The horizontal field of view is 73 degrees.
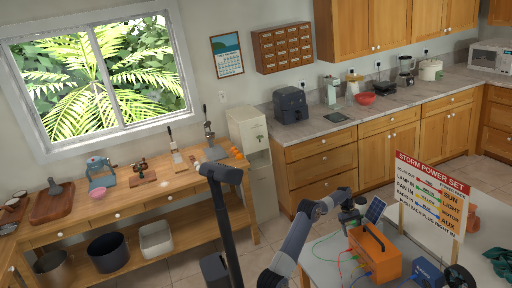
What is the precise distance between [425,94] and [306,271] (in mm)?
2501

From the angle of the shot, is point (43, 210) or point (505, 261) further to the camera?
point (43, 210)

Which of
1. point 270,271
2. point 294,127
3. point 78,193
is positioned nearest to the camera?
point 270,271

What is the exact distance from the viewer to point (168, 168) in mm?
2973

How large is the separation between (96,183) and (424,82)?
11.395 feet

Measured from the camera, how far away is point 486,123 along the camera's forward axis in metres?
3.758

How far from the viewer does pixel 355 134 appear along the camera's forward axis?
3239 millimetres

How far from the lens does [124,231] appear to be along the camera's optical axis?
3278 mm

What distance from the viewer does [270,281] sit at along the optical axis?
144.1cm

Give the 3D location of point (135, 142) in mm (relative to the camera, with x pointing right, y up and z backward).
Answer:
(-1100, 14, -3145)

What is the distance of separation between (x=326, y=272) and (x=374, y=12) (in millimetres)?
2486

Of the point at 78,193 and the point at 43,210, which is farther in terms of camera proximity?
the point at 78,193

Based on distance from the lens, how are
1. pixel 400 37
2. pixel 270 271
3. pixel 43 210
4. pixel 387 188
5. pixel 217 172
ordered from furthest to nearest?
pixel 387 188 → pixel 400 37 → pixel 43 210 → pixel 270 271 → pixel 217 172

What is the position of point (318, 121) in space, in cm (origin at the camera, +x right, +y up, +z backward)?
(59.2, 21.3, -326.6)

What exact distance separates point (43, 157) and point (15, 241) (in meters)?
0.794

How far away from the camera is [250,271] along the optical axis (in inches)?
114.98

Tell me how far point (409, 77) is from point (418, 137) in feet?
2.189

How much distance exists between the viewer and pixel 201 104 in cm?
324.8

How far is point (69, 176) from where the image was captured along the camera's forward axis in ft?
9.964

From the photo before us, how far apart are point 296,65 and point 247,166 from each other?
1.109m

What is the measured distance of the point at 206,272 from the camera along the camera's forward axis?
1309 millimetres

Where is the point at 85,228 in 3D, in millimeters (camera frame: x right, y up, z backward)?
(-1258, -624, -2543)

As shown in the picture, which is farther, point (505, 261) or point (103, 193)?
point (103, 193)
